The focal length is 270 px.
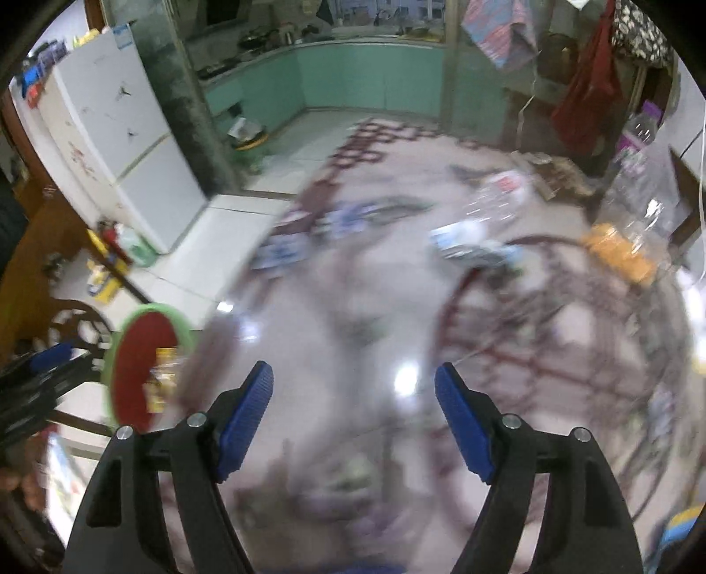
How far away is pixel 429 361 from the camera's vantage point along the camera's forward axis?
9.34 inches

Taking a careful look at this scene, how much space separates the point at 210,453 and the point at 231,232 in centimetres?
157.1

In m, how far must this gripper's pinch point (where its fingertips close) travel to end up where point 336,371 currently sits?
0.116

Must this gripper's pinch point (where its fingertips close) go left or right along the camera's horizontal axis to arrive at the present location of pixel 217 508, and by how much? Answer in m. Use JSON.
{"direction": "left", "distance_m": 0.032}

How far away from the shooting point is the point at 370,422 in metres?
0.215

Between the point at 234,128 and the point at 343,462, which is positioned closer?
the point at 343,462

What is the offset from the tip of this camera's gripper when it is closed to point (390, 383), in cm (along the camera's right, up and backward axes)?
(3.1, -3.9, -10.1)

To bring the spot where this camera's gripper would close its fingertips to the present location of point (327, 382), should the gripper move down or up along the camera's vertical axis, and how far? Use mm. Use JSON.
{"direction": "down", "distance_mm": 40}

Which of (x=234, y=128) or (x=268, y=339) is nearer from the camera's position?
(x=268, y=339)

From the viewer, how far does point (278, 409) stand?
0.738 feet

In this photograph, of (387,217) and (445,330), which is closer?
(445,330)

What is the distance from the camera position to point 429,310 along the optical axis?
0.263 metres

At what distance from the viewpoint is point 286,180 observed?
1.613 meters

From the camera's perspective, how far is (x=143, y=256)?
51.09 inches

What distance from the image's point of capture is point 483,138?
87.2cm

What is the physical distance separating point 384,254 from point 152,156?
1.544 meters

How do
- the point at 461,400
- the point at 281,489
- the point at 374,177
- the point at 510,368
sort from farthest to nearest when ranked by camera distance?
1. the point at 374,177
2. the point at 510,368
3. the point at 281,489
4. the point at 461,400

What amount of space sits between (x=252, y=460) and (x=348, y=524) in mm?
102

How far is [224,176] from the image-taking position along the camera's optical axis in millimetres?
1531

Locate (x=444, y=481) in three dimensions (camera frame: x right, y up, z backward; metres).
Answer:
(0.076, -0.155, -0.181)

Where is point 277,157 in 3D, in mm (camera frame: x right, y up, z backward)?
(-572, 1051, -1787)

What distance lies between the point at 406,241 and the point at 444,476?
0.823 feet

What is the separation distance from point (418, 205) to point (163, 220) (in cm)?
158.1

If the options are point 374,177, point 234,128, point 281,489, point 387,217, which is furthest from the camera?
point 234,128

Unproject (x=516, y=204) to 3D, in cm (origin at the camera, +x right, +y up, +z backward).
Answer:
(20.1, 11.5, -27.7)

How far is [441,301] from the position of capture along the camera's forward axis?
26.7cm

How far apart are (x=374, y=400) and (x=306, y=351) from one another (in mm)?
79
